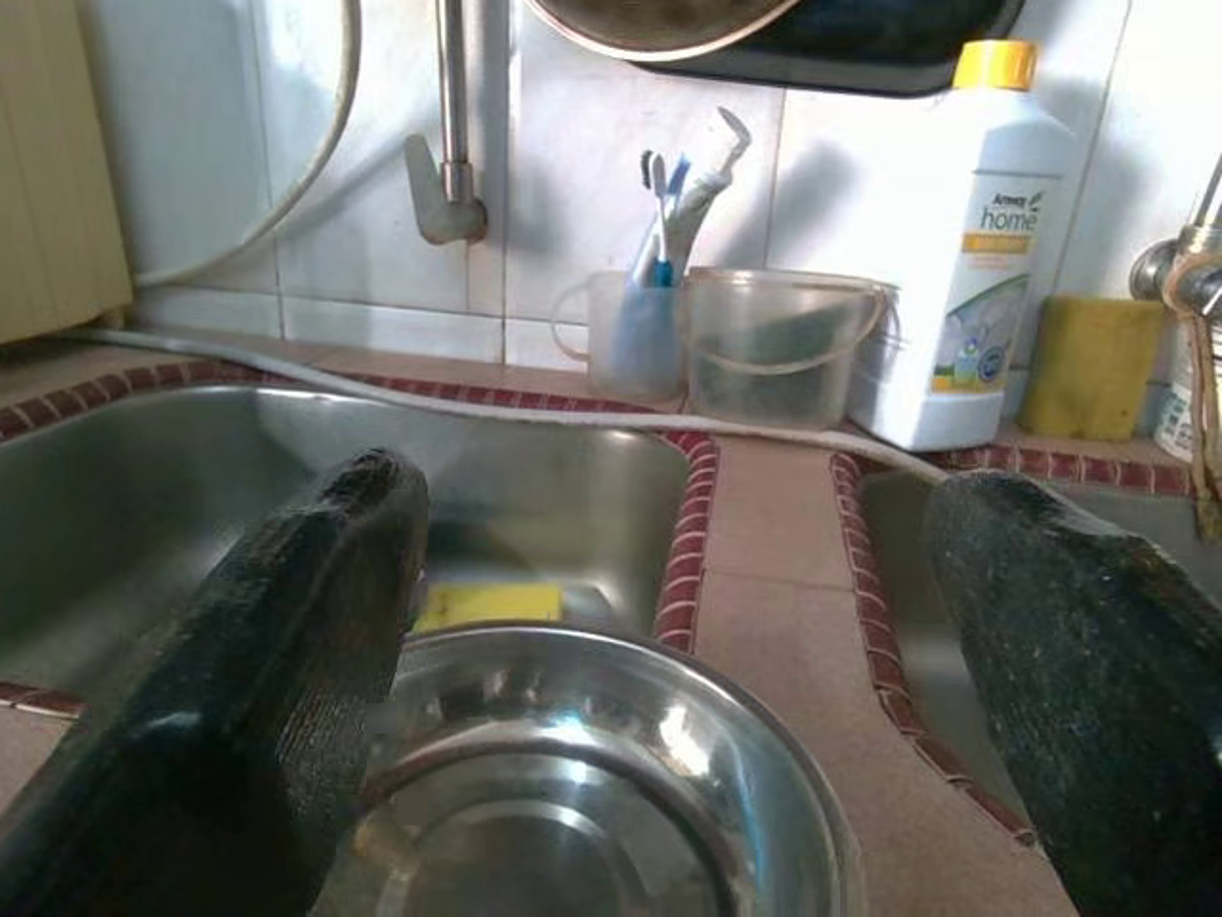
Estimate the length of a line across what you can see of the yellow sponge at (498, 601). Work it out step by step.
Physical size ~ 9.2 cm
Edge pixels: (425, 608), (560, 597)
Apparent size = sqrt((560 - 425)**2 + (608 - 597)**2) = 135 px
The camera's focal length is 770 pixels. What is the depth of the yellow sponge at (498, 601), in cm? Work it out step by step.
Distance from the camera = focal length * physical size / apparent size = 770 * 9.2 / 135 = 52.5 cm
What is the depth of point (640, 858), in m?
0.194
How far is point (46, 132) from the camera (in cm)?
52.6
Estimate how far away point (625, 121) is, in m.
0.534
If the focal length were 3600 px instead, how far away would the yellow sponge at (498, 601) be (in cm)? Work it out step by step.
Distance from the camera = focal length * physical size / apparent size = 3600 * 9.2 / 135 = 245.3 cm
